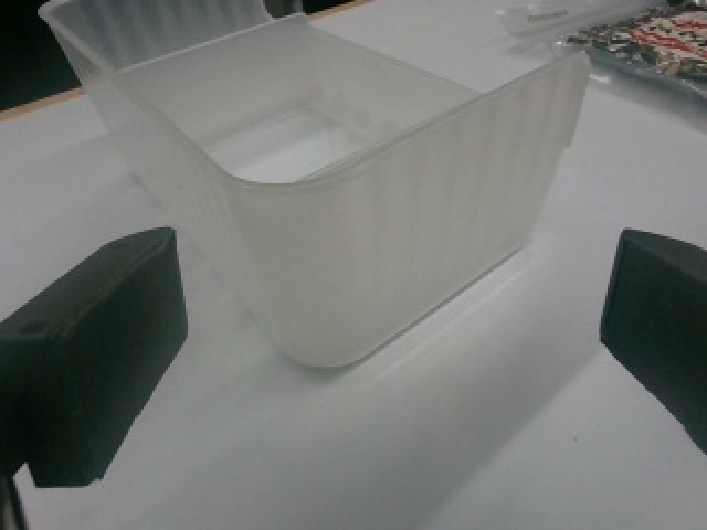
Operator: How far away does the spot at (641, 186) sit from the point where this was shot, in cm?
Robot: 24.6
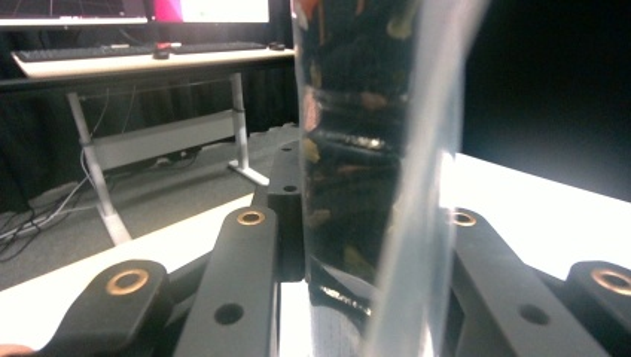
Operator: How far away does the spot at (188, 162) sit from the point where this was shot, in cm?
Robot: 216.6
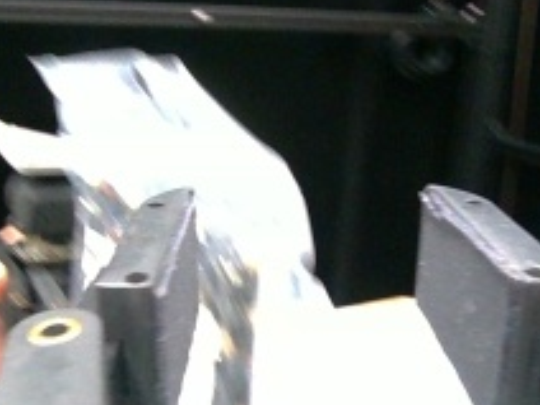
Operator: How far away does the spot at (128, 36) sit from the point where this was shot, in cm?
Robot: 117.6
